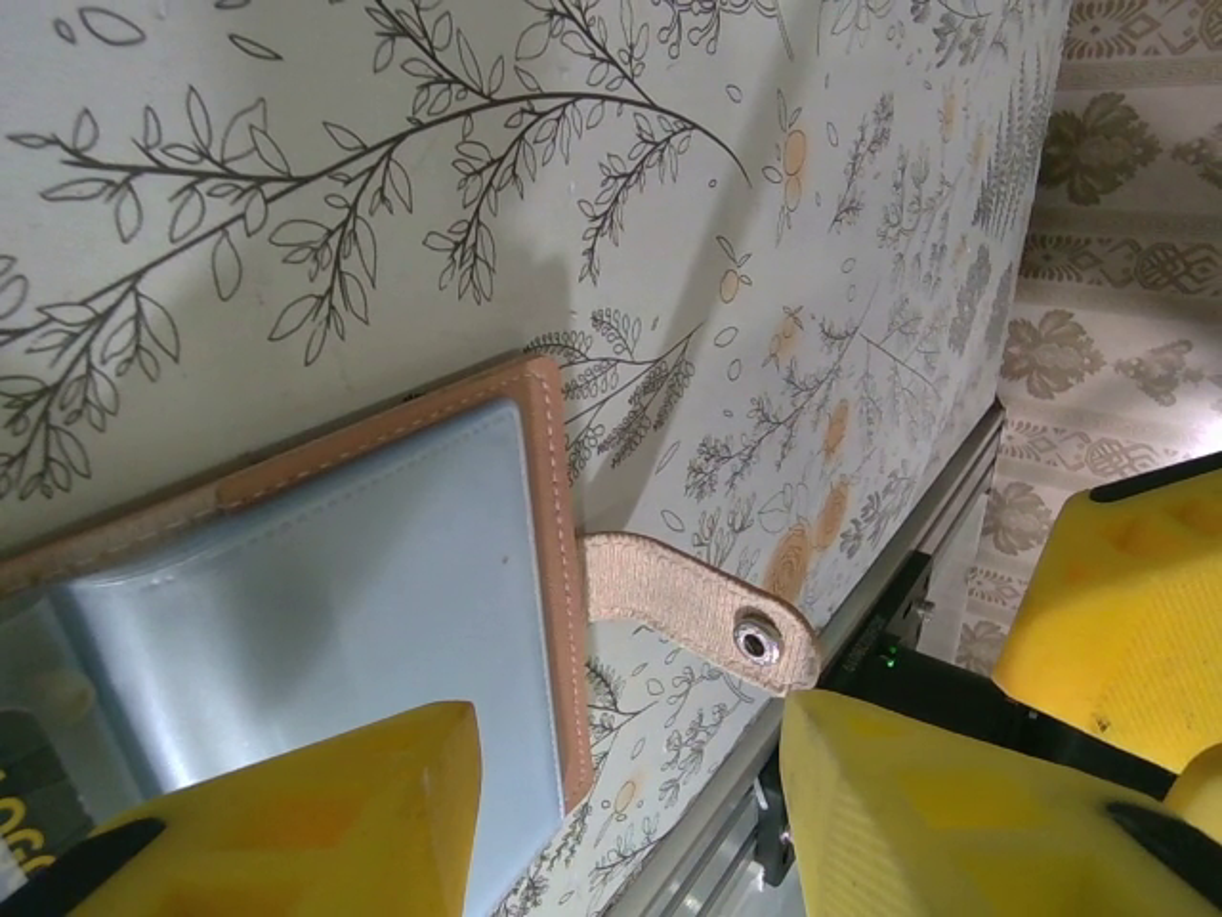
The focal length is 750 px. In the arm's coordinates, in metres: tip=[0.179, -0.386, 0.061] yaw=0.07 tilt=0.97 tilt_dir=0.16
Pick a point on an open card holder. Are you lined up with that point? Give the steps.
Open card holder: at (344, 574)
Spot straight below the gripper: (441, 641)
Offset right in the picture ≈ -0.014 m
Offset up in the picture ≈ 0.019 m
Picture right, in the arm's axes = (cos(yaw), sin(yaw)) = (cos(0.07), sin(0.07)) = (0.998, 0.070)
Picture up, in the arm's axes = (-sin(yaw), cos(yaw)) = (-0.070, 0.998)
Move = offset right · picture right + offset up · picture up = -0.014 · (0.998, 0.070) + 0.019 · (-0.070, 0.998) = (-0.015, 0.018) m
New position = tip + move = (0.179, -0.386) + (-0.015, 0.018) = (0.164, -0.368) m
Length of the move = √((-0.015)² + 0.018²) = 0.023 m
Lined up (within 0.02 m)? 0.023 ≥ 0.02, so no
